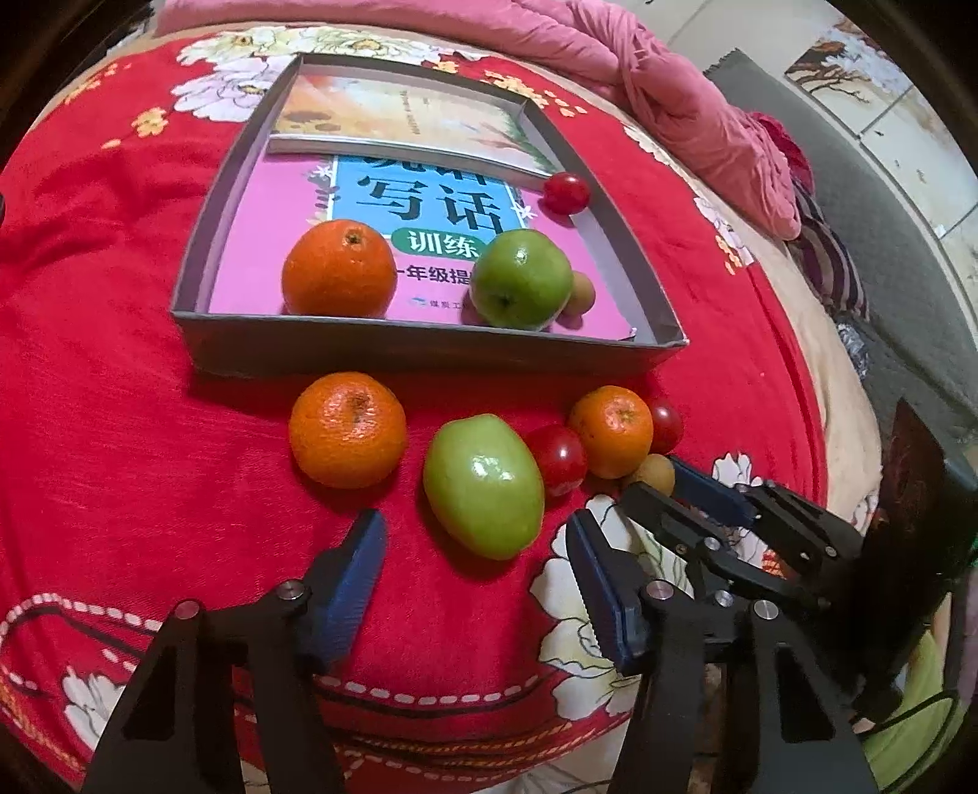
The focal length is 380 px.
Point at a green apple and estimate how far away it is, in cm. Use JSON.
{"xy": [483, 484], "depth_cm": 11.8}
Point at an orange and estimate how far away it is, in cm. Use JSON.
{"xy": [348, 428], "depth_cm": 10.6}
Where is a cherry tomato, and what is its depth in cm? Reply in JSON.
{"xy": [565, 191], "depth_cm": 21.4}
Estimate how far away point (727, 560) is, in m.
0.115
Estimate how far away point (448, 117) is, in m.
0.228
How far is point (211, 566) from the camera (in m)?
0.090
